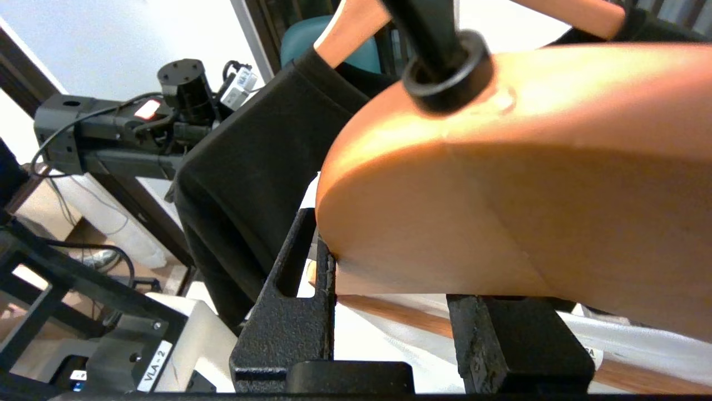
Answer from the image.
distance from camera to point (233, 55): 1.518m
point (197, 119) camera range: 0.430m
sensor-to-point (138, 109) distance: 0.449m
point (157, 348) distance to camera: 0.280m
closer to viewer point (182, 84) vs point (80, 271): Point (80, 271)
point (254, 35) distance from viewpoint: 1.535m
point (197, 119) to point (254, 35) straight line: 1.283m
